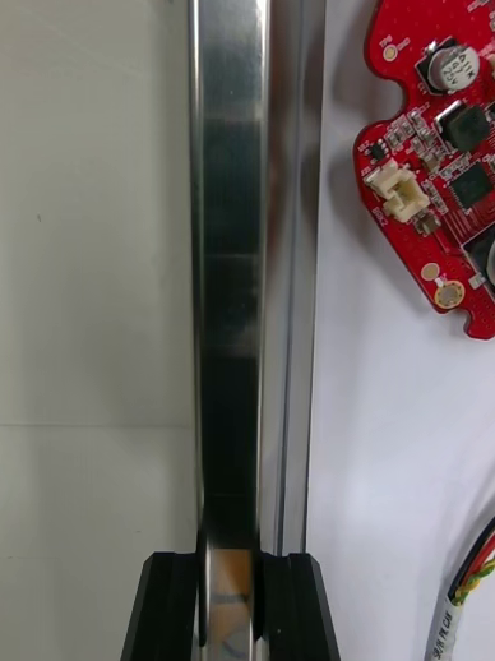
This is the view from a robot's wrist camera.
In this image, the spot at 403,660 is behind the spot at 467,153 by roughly 54 mm.
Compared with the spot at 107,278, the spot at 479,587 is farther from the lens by 25 mm.
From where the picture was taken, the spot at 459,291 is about 97 mm away.
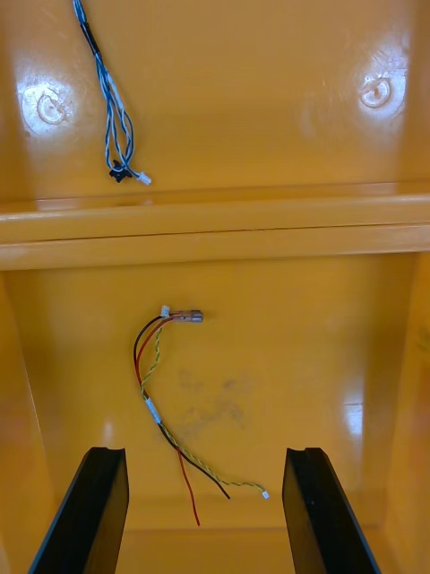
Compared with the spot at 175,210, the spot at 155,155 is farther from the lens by 52 mm.
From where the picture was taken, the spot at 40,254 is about 188 mm away.
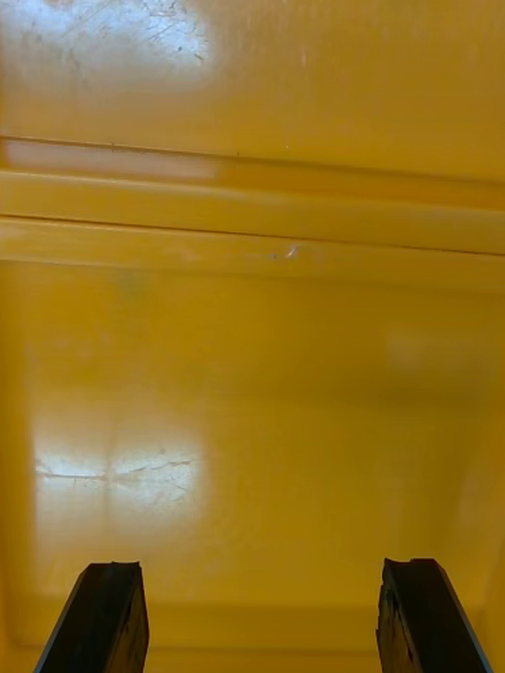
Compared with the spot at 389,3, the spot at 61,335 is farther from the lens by 53 mm.
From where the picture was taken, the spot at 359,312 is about 259 mm away.
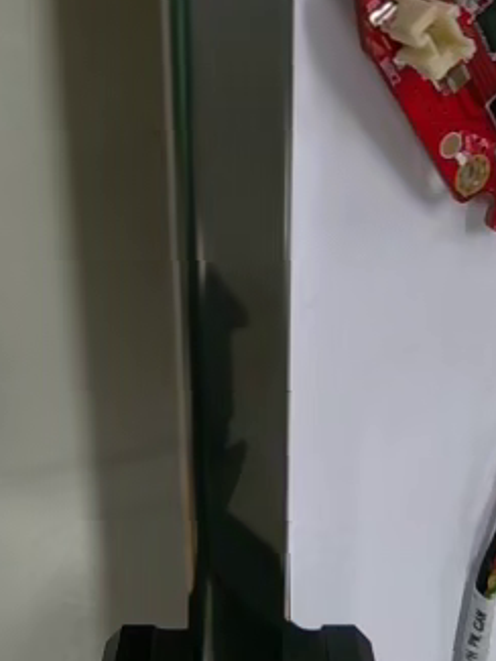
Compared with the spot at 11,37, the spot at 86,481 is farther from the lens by 29 mm.
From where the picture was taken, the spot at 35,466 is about 114 mm away.
